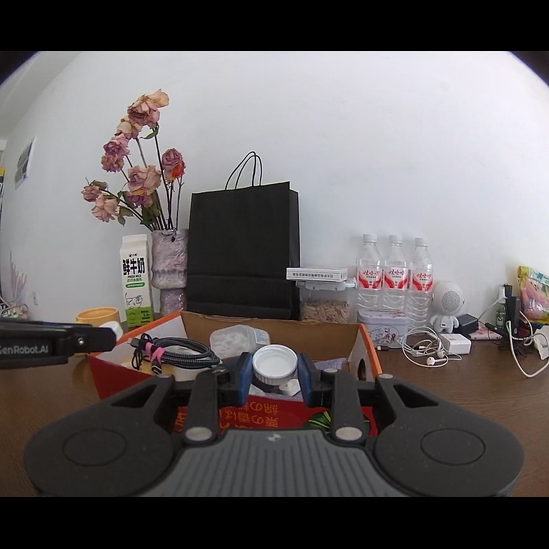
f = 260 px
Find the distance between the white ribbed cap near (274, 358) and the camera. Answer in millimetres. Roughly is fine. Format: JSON {"result_mm": 135}
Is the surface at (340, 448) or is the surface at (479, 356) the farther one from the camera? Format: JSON {"result": "surface at (479, 356)"}
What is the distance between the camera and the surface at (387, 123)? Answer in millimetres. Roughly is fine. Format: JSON {"result_mm": 497}
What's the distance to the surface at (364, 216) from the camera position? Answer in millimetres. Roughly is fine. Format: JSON {"result_mm": 565}
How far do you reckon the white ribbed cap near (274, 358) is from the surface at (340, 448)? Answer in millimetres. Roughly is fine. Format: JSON {"result_mm": 86}
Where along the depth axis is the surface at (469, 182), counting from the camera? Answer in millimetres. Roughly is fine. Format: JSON {"result_mm": 465}
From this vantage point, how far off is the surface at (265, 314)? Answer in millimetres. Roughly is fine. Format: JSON {"result_mm": 549}
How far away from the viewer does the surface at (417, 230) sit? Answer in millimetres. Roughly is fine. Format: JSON {"result_mm": 534}
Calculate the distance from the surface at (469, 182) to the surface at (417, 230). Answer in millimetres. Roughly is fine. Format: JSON {"result_mm": 224}
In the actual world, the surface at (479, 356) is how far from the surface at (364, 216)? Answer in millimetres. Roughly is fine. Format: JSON {"result_mm": 415}
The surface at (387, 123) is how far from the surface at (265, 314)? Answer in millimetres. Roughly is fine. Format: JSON {"result_mm": 579}
